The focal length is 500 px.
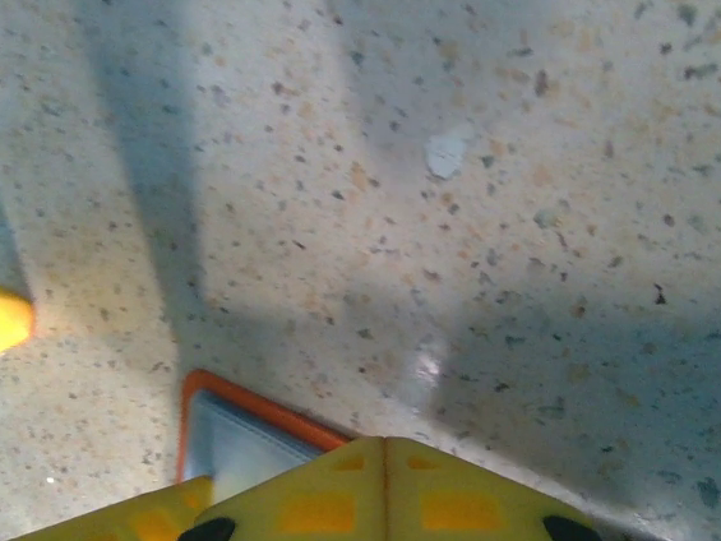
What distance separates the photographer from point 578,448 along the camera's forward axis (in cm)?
8.9

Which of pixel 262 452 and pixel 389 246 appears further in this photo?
pixel 262 452

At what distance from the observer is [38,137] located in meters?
0.152

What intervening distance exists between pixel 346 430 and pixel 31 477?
159mm

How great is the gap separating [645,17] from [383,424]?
0.089 metres

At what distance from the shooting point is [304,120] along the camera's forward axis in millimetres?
105

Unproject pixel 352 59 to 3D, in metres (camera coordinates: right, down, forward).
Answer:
(-0.001, -0.041, 0.097)

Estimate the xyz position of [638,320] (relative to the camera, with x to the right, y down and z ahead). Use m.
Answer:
(0.046, 0.008, 0.080)

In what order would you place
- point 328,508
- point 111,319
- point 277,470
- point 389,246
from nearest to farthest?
point 328,508, point 389,246, point 277,470, point 111,319

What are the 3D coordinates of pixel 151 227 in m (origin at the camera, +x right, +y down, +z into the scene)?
(-0.056, -0.011, 0.135)

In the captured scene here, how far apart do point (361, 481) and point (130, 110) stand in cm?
10.9

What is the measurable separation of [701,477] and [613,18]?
75mm

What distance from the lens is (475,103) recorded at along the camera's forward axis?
0.285 ft

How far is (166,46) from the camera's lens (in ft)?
0.392

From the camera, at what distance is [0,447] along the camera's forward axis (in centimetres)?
20.7

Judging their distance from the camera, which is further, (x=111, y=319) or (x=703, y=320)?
(x=111, y=319)

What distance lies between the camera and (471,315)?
9.5cm

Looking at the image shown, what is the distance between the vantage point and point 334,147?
0.336ft

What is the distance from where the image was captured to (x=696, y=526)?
0.268 feet

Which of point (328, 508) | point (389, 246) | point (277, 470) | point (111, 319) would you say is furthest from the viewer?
point (111, 319)

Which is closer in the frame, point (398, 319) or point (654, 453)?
point (654, 453)

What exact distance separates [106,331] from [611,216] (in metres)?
0.143

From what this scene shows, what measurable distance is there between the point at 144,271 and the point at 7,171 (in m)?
0.067
